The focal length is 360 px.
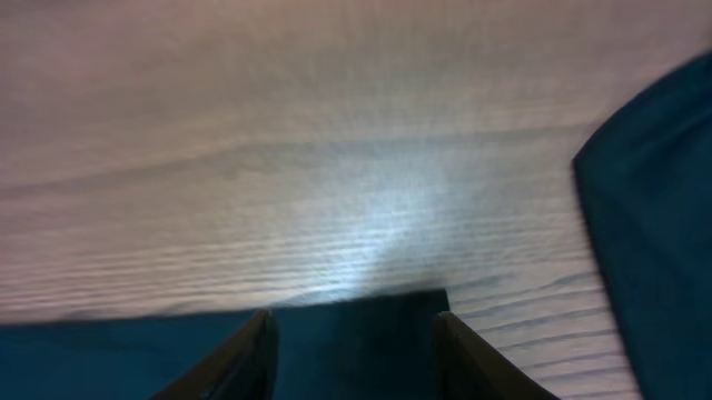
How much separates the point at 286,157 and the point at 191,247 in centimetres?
8.6

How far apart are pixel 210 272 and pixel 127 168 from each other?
10.0 centimetres

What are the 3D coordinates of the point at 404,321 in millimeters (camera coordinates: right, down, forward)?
(30, 72, 211)

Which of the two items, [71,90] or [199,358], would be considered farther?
[71,90]

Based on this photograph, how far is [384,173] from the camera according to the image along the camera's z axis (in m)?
0.229

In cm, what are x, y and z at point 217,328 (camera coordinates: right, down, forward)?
(-8.4, 8.1, 22.4)

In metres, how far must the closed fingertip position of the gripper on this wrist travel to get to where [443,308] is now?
0.129

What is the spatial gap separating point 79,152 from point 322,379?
0.235 meters

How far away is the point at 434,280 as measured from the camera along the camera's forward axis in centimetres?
21.3

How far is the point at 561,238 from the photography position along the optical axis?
208mm

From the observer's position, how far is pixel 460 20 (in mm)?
243

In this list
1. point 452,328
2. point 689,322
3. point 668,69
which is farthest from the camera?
point 668,69

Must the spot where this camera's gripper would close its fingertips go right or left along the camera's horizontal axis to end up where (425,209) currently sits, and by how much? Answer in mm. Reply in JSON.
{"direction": "right", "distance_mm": 45}

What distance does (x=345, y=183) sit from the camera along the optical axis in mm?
231

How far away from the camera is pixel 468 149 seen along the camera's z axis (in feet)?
0.738

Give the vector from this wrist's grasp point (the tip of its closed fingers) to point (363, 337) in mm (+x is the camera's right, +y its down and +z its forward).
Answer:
(6, 47, 117)

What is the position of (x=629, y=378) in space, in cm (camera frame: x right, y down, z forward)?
(14.7, 9.6, 19.0)

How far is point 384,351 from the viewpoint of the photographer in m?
0.209

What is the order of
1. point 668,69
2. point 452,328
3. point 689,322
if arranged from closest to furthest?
point 452,328
point 689,322
point 668,69

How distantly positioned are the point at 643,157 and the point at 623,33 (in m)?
0.085

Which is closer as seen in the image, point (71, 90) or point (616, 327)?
point (616, 327)

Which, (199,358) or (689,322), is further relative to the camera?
(199,358)

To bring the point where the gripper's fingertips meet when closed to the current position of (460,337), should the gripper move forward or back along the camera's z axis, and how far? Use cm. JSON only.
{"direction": "back", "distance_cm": 2.0}

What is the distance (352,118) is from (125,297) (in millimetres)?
190

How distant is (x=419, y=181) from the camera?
22.5 centimetres

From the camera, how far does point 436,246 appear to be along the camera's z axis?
0.216 metres

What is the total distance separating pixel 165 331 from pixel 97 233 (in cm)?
8.5
